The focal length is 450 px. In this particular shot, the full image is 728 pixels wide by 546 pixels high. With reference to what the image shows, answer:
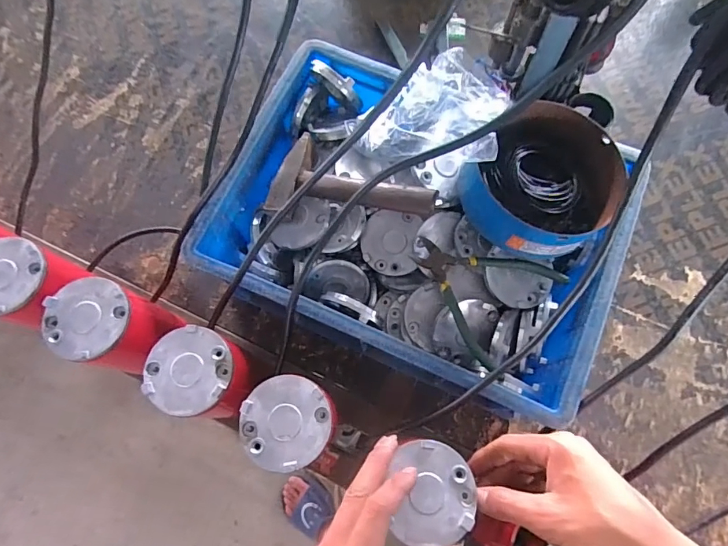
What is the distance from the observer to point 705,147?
63.6cm

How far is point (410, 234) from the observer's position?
486 millimetres

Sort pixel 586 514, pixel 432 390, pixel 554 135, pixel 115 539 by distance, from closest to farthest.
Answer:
pixel 586 514 < pixel 554 135 < pixel 432 390 < pixel 115 539

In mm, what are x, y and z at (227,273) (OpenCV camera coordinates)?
(-135, 1, 441)

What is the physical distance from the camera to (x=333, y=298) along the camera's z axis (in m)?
0.464

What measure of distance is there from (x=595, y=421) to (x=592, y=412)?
11 mm

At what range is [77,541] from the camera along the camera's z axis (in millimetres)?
1220

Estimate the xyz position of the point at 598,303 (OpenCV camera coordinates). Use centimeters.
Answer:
(21.9, 2.9, 41.7)

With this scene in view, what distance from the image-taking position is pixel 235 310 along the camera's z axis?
572 mm

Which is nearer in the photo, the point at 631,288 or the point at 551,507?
the point at 551,507

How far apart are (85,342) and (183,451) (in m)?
1.058

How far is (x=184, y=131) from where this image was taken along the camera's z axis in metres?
0.668

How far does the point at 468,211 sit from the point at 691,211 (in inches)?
15.35

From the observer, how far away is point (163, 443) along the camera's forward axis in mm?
1303

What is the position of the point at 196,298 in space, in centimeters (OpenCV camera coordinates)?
(-21.9, 3.4, 58.0)

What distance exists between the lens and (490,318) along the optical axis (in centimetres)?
45.4

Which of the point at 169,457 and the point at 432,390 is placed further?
the point at 169,457

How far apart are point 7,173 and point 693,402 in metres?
0.967

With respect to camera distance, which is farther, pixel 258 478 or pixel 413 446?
pixel 258 478

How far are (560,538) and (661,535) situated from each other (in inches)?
2.33

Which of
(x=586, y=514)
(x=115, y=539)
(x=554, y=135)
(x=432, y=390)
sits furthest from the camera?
(x=115, y=539)

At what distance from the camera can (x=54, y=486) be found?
124.6 cm

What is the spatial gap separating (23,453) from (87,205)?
1.045 metres
